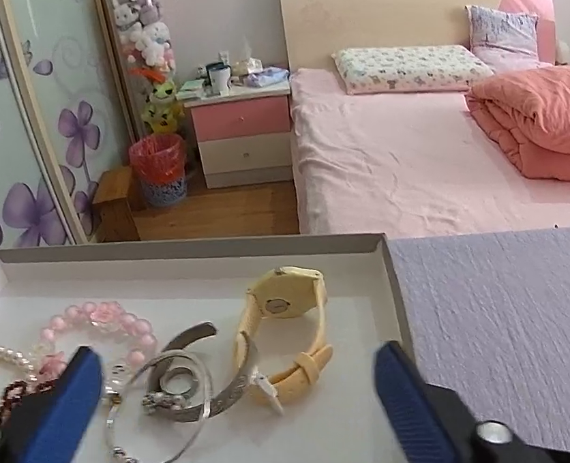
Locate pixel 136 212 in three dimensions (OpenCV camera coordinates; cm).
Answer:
(-68.4, -9.1, 186.6)

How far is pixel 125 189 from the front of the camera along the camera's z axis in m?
1.631

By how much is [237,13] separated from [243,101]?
51.6cm

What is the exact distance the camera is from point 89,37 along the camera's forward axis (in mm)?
1669

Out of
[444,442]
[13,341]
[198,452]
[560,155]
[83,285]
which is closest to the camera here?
[444,442]

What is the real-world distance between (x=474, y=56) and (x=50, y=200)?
1.896 meters

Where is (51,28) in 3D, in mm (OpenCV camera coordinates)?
(-905, -820, 1345)

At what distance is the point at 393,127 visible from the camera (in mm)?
1303

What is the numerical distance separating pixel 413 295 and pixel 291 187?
1665mm

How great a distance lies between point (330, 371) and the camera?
227mm

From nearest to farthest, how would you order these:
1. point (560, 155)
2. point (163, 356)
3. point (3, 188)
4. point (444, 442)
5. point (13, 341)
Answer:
1. point (444, 442)
2. point (163, 356)
3. point (13, 341)
4. point (560, 155)
5. point (3, 188)

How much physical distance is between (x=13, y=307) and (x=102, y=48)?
6.331 feet

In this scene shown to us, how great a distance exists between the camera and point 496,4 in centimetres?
172.9

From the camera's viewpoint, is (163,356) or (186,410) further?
(163,356)

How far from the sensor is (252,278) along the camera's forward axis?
289 millimetres

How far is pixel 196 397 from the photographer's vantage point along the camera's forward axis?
21.9cm

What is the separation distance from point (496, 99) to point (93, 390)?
134.1 centimetres

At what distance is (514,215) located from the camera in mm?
859

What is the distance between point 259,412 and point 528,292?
0.663 ft

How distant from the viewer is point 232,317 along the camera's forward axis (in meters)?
0.268

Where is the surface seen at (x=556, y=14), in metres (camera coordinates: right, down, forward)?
(1.569, -1.208, 1.777)

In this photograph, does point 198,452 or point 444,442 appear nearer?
point 444,442
